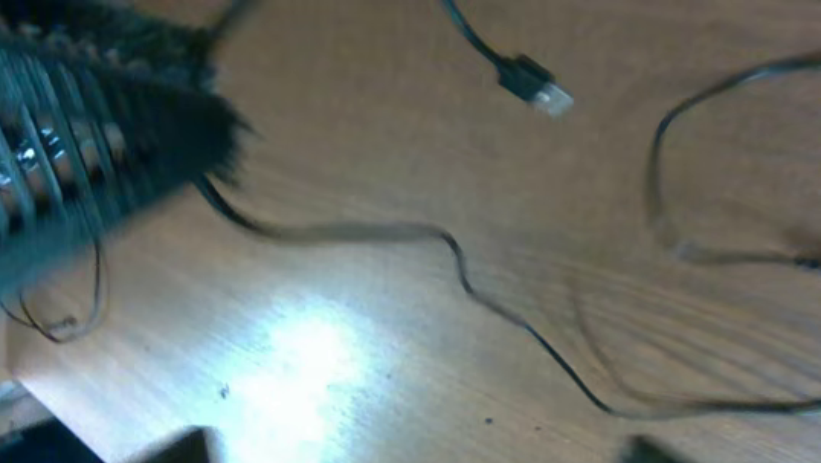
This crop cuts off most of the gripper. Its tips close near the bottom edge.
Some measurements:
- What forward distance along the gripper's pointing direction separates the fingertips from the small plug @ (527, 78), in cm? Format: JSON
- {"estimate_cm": 23.1}
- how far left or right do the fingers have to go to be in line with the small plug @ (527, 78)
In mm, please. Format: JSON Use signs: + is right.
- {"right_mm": 58}
